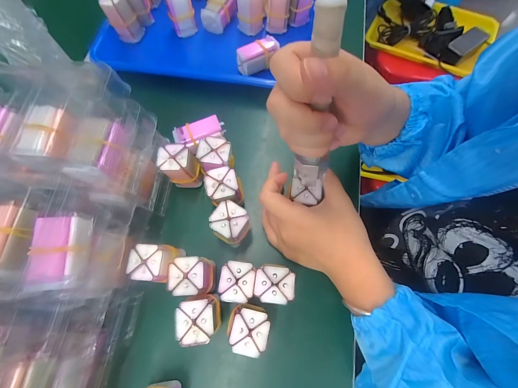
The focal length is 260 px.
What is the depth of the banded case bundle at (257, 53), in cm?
36.9
